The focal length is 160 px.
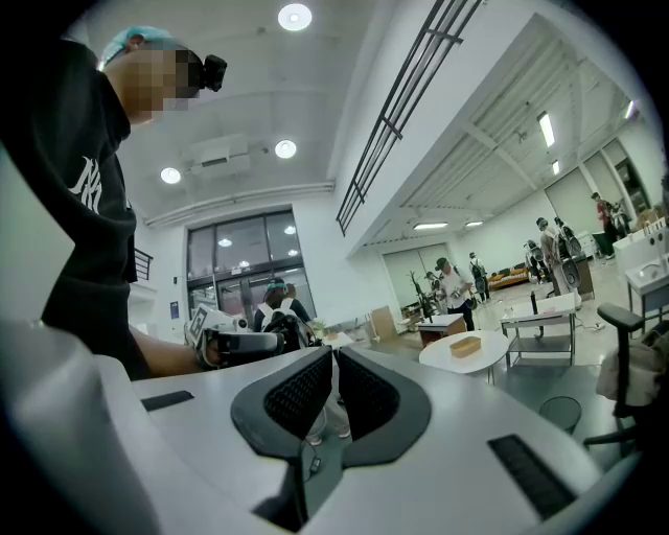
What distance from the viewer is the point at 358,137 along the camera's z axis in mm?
2873

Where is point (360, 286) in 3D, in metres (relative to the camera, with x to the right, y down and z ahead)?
(0.769, 0.488, 4.469)

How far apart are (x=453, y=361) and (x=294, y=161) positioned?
5.50 m

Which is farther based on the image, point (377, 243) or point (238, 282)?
point (377, 243)

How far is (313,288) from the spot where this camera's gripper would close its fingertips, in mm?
4133

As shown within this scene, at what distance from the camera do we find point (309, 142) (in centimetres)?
376.5

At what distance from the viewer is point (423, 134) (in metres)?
1.32

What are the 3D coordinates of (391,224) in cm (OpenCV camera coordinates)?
(145.3, -114.2, 373.2)

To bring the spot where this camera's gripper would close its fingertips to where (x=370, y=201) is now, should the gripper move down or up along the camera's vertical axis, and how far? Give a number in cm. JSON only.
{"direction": "up", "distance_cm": 132.3}

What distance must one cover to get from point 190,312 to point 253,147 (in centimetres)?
489.4

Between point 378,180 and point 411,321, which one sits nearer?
point 378,180

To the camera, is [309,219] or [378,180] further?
[309,219]

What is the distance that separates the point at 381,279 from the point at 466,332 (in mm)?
3909

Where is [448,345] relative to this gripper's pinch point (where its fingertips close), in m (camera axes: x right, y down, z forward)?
(0.711, 0.407, 0.677)

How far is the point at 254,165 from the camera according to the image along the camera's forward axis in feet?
12.66

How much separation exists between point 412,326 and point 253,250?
5.22m

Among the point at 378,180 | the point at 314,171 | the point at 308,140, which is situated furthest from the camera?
the point at 314,171

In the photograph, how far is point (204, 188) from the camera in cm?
378.5

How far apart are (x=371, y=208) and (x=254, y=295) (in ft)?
11.95

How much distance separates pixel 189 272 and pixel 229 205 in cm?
238.1

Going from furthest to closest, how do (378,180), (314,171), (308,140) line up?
(314,171), (308,140), (378,180)

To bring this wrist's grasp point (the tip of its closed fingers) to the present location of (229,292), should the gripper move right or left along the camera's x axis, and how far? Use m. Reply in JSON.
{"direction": "left", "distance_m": 2.878}

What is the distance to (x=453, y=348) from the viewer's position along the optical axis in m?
0.67

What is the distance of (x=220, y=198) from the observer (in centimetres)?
382.0

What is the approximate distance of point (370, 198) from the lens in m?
2.70

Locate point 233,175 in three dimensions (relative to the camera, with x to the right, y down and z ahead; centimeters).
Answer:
(-300.6, -286.9, 389.3)

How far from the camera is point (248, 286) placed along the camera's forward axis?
4.08m
